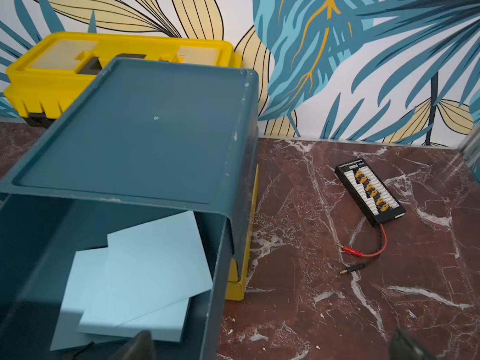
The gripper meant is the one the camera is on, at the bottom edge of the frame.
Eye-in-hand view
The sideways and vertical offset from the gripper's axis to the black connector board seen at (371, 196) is 19.3 centimeters to the right and 10.7 centimeters down.
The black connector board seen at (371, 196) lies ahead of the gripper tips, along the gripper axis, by 36.5 centimeters.
